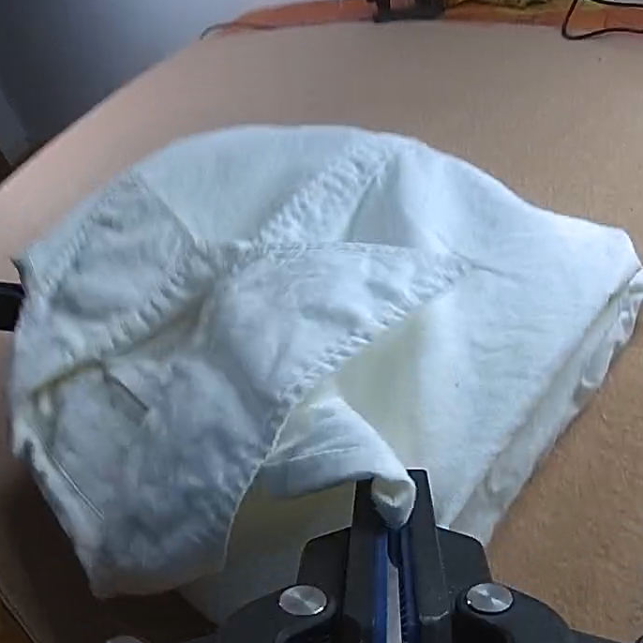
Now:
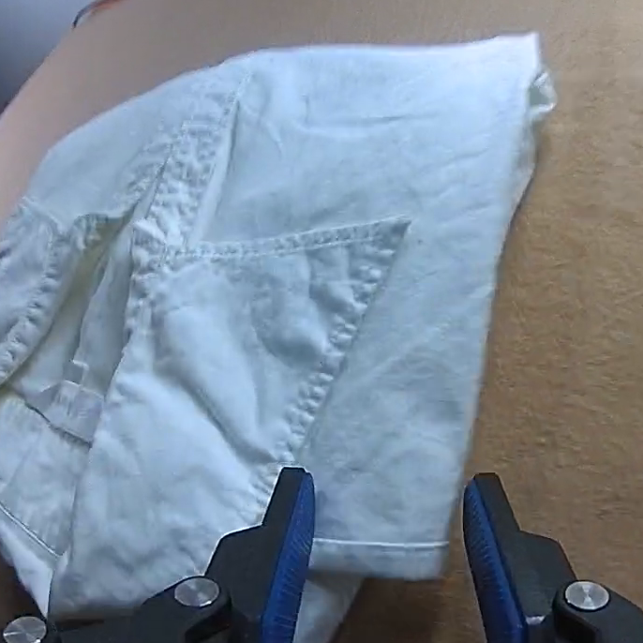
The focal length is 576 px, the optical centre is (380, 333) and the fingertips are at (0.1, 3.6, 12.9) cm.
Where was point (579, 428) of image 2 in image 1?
[629, 548]
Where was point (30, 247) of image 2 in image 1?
[151, 240]
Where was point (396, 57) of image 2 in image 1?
[515, 205]
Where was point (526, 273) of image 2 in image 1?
[611, 415]
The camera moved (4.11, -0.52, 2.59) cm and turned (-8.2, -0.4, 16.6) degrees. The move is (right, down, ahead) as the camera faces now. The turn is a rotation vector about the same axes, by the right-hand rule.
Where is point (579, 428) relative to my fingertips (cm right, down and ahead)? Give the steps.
In image 1: (629, 548)
Lens distortion: too large to triangulate
Depth by eye: about 14.0 cm
Right of the camera: about 5.1 cm
Down from the camera: about 2.4 cm
Offset = (right, down, depth) - fingertips = (5.1, 2.4, 14.0) - (0.1, 3.6, 12.9) = (5.0, -1.2, 1.1) cm
Is that point where the fingertips would close? maybe
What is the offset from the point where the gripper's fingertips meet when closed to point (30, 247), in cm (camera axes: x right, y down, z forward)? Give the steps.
In image 1: (151, 240)
Lens distortion: too large to triangulate
Depth by eye: about 21.9 cm
Right of the camera: about -15.5 cm
Down from the camera: about -3.8 cm
Offset = (right, down, depth) - fingertips = (-15.5, -3.8, 21.9) - (0.1, 3.6, 12.9) = (-15.6, -7.4, 9.0) cm
Is that point where the fingertips would close? no
